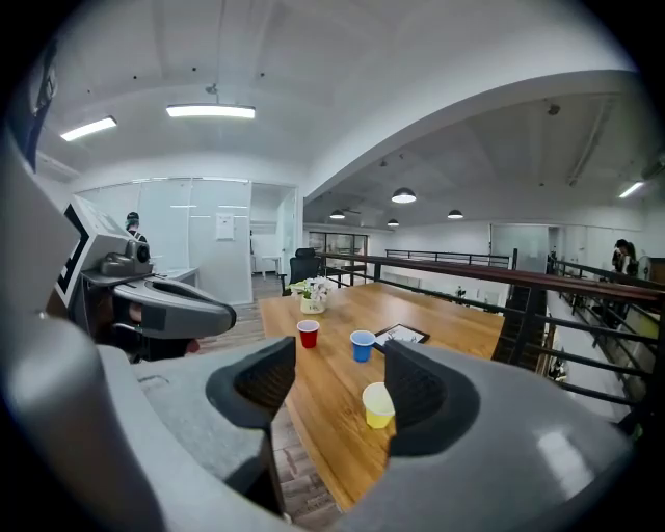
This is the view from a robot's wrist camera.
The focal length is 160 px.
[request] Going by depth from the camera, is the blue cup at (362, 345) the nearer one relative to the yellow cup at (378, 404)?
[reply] No.
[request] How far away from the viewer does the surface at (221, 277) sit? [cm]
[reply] 259.1 centimeters.
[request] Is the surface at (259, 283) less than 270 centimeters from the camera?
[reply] No.
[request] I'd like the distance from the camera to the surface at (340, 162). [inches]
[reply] 80.4 inches.
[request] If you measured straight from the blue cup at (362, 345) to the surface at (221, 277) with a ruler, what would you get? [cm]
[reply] 310.5 centimeters.
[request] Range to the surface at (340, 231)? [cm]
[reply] 649.8 centimeters.
